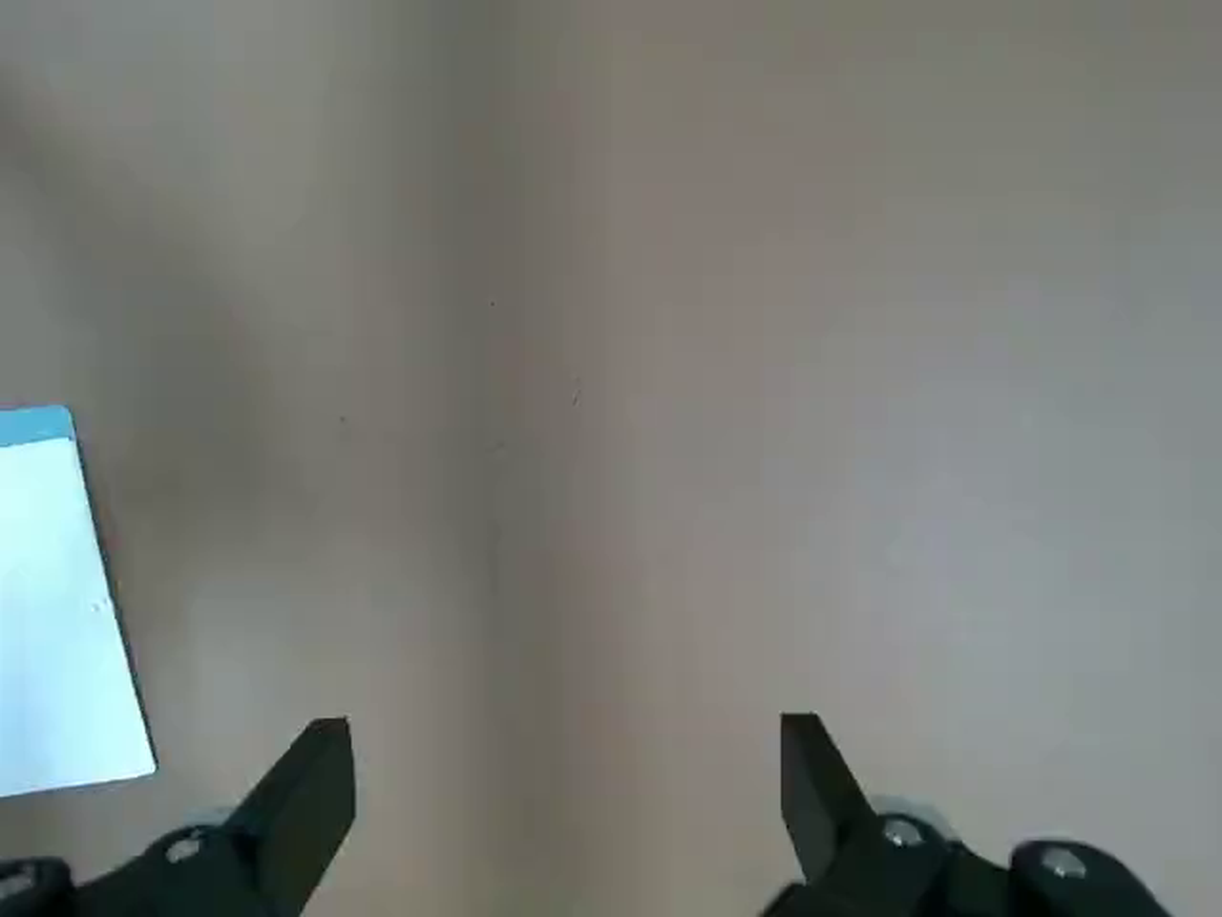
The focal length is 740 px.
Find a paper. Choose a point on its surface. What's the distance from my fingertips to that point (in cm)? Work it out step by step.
Where the fingertips would meet: pixel (573, 721), depth ~ 15.6 cm
Paper: pixel (73, 730), depth ~ 64.0 cm
Ahead = object depth - fingertip depth = 64.0 - 15.6 = 48.4 cm
Right of the fingertips ~ -46.3 cm
Down from the fingertips ~ 18.0 cm
Total distance = sqrt(ahead**2 + right**2 + down**2) = sqrt(48.4**2 + (-46.3)**2 + 18.0**2) = 69.4 cm
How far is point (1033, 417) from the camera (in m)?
0.600
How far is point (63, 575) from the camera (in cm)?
62.2
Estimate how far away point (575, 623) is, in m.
0.625
